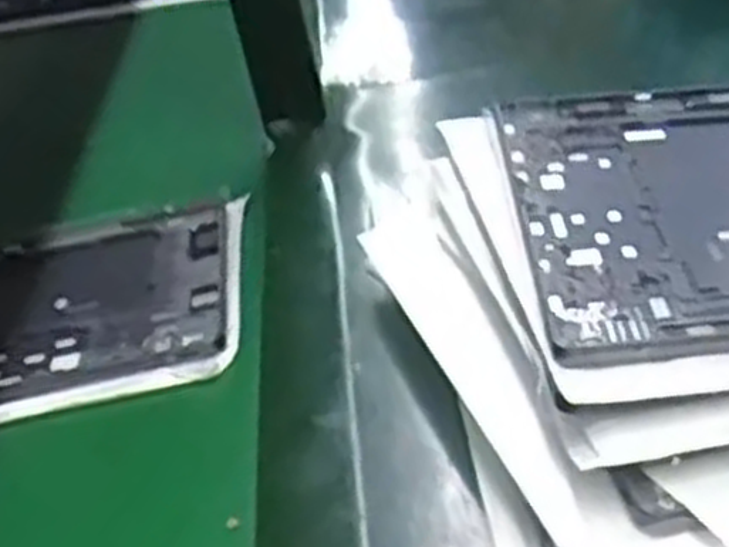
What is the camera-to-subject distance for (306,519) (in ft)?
1.453

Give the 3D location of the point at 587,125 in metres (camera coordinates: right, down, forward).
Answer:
(0.116, -0.076, 0.581)

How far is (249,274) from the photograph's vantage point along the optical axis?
2.001ft

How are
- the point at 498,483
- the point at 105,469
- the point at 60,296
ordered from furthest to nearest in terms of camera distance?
the point at 60,296 > the point at 105,469 > the point at 498,483

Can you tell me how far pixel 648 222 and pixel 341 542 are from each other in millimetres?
192

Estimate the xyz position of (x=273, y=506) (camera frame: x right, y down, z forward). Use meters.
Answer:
(-0.035, 0.094, 0.457)

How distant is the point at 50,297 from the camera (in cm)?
64.2

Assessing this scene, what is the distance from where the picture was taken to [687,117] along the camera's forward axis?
0.585 m

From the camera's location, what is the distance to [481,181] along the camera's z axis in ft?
1.770

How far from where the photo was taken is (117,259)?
2.193 feet

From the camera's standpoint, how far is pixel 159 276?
642 mm

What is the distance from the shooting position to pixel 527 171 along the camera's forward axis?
1.774 feet

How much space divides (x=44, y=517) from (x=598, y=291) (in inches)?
10.07

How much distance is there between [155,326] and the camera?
0.599 meters

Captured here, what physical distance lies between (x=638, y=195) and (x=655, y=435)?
16.2 cm

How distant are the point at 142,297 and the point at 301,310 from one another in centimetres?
9.8

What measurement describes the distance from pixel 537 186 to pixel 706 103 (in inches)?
5.23

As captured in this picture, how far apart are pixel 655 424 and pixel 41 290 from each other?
386mm

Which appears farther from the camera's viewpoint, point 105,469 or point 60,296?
point 60,296

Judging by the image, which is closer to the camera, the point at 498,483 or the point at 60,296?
the point at 498,483

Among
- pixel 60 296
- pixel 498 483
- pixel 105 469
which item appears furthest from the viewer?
pixel 60 296

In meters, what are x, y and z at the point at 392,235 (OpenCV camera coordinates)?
(0.016, -0.019, 0.595)
